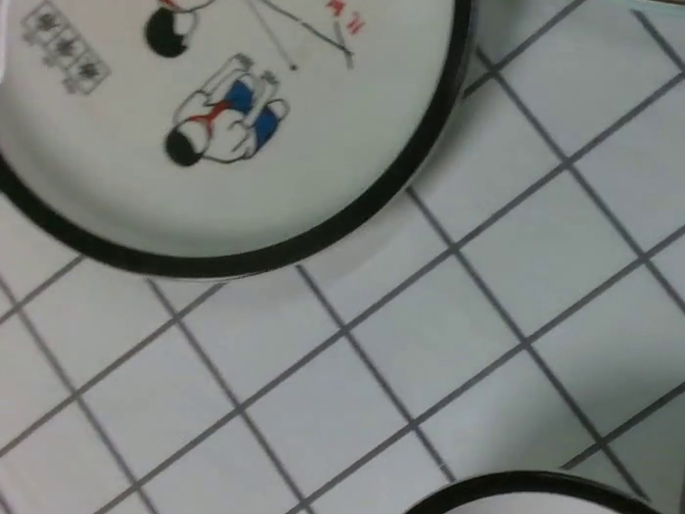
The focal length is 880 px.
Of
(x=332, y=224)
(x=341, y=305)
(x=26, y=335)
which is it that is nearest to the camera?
(x=332, y=224)

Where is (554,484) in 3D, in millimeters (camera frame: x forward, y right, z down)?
(232, 57, 61)

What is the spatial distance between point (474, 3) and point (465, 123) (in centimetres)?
4.0

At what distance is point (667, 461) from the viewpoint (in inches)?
10.85

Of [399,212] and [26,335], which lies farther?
[26,335]

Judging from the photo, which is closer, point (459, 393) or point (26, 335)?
point (459, 393)

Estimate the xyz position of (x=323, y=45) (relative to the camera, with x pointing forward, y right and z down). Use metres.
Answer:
(0.306, -0.006, -0.072)

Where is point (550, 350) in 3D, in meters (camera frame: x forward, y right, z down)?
(0.287, 0.069, 0.031)

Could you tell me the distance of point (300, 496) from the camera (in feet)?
1.000

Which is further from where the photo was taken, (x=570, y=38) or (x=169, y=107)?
(x=169, y=107)

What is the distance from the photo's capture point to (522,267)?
0.956ft

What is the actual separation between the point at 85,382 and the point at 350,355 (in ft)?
0.324

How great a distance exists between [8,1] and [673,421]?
0.896 feet

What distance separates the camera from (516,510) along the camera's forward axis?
0.252 metres

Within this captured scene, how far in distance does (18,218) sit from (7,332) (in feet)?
0.138

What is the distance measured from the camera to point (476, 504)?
24.3cm

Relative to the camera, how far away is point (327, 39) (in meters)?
0.305

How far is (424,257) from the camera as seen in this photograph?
0.300 metres

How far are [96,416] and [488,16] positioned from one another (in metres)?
0.197

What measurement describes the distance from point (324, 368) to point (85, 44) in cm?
14.3

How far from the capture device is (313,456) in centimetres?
30.5

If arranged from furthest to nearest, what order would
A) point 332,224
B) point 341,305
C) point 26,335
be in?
point 26,335, point 341,305, point 332,224

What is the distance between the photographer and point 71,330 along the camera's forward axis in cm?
32.9
